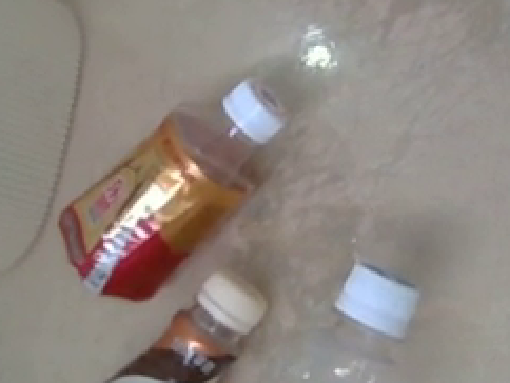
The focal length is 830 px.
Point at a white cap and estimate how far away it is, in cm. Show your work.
Pixel: (376, 297)
Opposite edges: (347, 284), (411, 316)
Size in the image = √((411 - 347)² + (316 - 284)²) = 72 px
True size ≈ 2.9 cm
Depth = focal length × true size / size in the image = 830 × 2.9 / 72 = 33.4 cm
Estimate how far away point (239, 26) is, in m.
0.48
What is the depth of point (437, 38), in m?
0.40
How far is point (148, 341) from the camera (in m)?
0.46
